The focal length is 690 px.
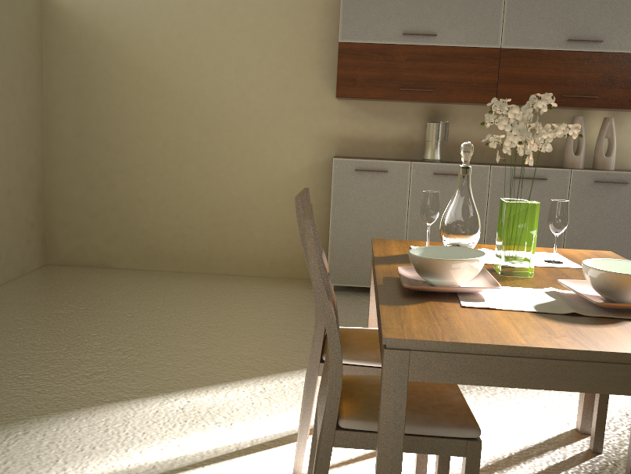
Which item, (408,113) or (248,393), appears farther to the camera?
(408,113)

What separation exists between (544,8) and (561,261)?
2929 millimetres

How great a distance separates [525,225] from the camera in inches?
89.5

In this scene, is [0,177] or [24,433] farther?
[0,177]

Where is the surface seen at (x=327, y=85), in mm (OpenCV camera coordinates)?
(91, -1178, 5403)

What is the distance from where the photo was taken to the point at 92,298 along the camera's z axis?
480cm

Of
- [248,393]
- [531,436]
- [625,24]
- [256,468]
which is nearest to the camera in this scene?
[256,468]

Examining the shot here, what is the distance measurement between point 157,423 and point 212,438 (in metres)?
0.27

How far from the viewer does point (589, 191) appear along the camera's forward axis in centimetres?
507

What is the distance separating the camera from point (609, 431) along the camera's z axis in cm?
302

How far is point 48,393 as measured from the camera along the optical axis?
3139mm

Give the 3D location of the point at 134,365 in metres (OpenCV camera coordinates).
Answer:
(-0.93, 0.66, 3.54)

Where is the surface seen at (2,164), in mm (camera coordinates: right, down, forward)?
(-2245, -519, 4964)

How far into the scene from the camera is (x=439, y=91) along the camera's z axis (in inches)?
198

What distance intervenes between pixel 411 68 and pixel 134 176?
92.7 inches

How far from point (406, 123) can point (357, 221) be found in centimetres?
89

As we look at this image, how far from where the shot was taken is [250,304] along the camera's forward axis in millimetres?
4827

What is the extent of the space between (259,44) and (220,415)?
3299 mm

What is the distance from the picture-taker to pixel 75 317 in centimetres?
434

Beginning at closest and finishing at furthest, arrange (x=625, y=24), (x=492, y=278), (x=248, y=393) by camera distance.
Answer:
(x=492, y=278) < (x=248, y=393) < (x=625, y=24)

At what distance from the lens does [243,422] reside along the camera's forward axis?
9.63 feet

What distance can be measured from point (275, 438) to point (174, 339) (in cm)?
138

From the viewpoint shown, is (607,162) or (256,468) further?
(607,162)
